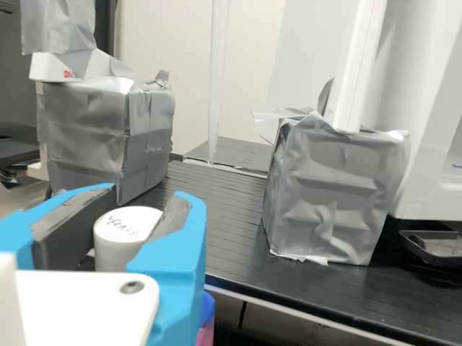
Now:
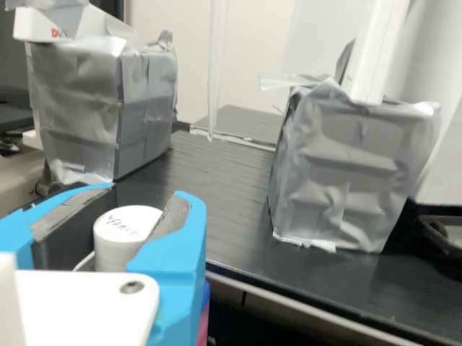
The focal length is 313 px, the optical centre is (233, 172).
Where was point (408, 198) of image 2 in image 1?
[388, 214]
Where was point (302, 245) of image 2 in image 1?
[297, 260]
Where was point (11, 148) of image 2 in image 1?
[11, 180]
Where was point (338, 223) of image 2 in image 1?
[329, 239]
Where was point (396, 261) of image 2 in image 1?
[382, 272]
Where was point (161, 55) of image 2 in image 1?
[161, 92]
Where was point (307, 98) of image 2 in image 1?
[296, 128]
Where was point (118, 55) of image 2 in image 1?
[126, 93]
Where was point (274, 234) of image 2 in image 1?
[271, 251]
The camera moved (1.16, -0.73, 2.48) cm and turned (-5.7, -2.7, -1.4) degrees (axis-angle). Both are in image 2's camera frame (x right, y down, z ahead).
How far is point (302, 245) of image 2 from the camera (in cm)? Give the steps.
In image 1: (297, 260)
Lens distortion: small
With the camera's turn undone = (297, 260) rotated by (5.7, 2.7, 1.4) degrees = (309, 230)
Disparity in y = 230 - 245 = -15 px
Pixels from centre = 230 - 172 = 58 px
Depth = (focal length * move down - pixels from centre * move ahead) / disparity = (313 * (-0.73) - 58 * 2.48) / (-15) = (-228.49 - 143.84) / (-15) = -372.33 / (-15) = 24.8 cm
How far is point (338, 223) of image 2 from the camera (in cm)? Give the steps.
In image 1: (329, 239)
Lens distortion: small
With the camera's turn undone = (329, 239) rotated by (5.7, 2.7, 1.4) degrees = (342, 210)
Disparity in y = 210 - 223 = -13 px
Pixels from centre = 210 - 172 = 38 px
Depth = (focal length * move down - pixels from centre * move ahead) / disparity = (313 * (-0.73) - 38 * 2.48) / (-13) = (-228.49 - 94.24) / (-13) = -322.73 / (-13) = 24.8 cm
